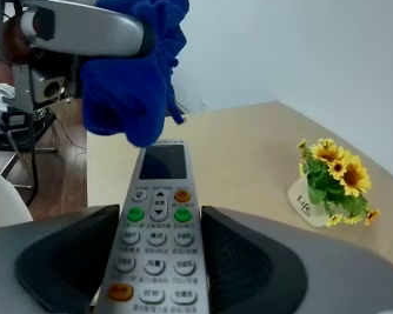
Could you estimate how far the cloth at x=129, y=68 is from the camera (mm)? Around 80 millimeters.
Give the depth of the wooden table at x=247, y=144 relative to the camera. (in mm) Around 607 millimeters.
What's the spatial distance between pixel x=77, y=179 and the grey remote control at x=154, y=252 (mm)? Around 1381 millimeters.
